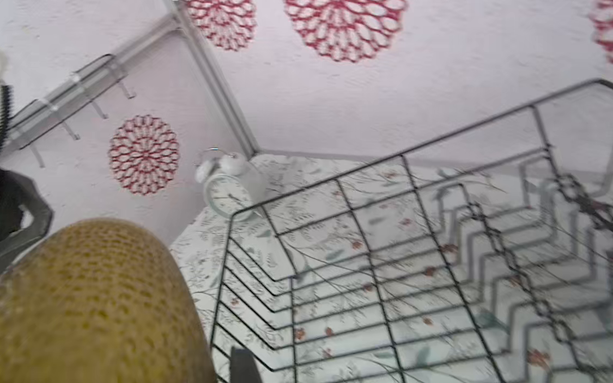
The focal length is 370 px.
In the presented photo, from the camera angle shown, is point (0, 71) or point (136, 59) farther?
point (136, 59)

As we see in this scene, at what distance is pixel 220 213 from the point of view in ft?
2.369

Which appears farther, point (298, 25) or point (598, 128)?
point (298, 25)

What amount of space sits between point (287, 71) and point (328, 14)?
149 millimetres

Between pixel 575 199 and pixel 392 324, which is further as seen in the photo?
pixel 575 199

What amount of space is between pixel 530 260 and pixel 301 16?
0.455 metres

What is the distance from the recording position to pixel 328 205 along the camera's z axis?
66.8cm

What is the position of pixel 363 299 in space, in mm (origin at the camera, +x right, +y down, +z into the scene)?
(64, 126, 505)

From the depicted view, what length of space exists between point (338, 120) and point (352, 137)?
0.042 meters

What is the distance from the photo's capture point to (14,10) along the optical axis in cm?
53.9

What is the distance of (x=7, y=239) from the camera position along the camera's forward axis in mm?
213

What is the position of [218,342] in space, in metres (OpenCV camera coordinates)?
(-0.131, 0.203, 0.529)

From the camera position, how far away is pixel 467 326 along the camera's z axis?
0.440 m

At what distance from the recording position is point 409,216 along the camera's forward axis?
0.585m

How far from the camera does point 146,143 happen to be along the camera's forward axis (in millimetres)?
763

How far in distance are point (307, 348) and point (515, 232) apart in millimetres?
276

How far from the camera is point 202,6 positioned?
0.732 metres

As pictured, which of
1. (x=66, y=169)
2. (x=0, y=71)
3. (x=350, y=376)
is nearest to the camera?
(x=0, y=71)

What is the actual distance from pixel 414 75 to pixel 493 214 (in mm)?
214

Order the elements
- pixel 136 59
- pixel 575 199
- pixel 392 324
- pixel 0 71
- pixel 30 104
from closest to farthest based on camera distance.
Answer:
1. pixel 0 71
2. pixel 392 324
3. pixel 575 199
4. pixel 30 104
5. pixel 136 59

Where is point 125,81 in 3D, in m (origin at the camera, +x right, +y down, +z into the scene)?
(-0.388, -0.221, 0.708)

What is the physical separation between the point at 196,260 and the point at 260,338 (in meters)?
0.250

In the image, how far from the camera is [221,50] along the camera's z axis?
78.9 cm
